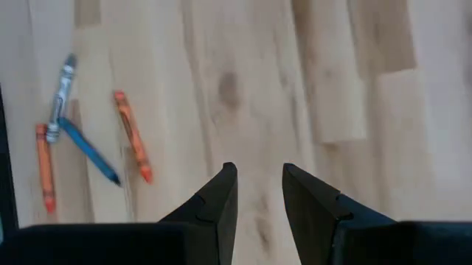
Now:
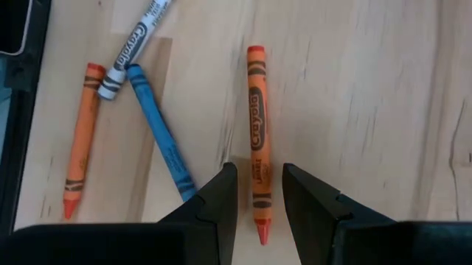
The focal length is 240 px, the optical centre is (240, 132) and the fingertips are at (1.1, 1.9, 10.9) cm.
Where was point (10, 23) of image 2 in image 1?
out of view
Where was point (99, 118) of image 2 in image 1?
[52, 155]
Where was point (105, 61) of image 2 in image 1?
[44, 121]
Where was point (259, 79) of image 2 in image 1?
[123, 108]
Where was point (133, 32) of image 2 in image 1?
[55, 100]
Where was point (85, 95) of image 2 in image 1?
[39, 144]
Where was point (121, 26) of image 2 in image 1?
[47, 98]
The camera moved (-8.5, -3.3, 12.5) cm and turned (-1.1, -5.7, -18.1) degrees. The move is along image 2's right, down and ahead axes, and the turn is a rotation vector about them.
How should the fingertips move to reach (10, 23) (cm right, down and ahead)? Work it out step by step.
Same point in image 1: out of view, so can't triangulate
Depth by eye ≈ 13.8 cm
Right of the camera ≈ -13.4 cm
Down from the camera ≈ -6.3 cm
Offset = (right, down, depth) - fingertips = (-13.4, -6.3, 13.8) - (1.1, 1.9, 10.9) = (-14.5, -8.2, 2.9) cm
Between the fingers? no
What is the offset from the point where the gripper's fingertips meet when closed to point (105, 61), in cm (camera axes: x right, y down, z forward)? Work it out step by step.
Same point in image 1: (44, 121)
Lens distortion: small, but there's too little parallax to triangulate reliably
Depth by eye ≈ 14.2 cm
Right of the camera = (x - centre x) × depth / focal length = (105 - 240) × 14.2 / 240 = -8.0 cm
Down from the camera = (y - centre y) × depth / focal length = (61 - 132) × 14.2 / 240 = -4.2 cm
Offset = (right, down, depth) - fingertips = (-8.0, -4.2, 14.2) - (1.1, 1.9, 10.9) = (-9.1, -6.1, 3.3) cm
Between the fingers? no
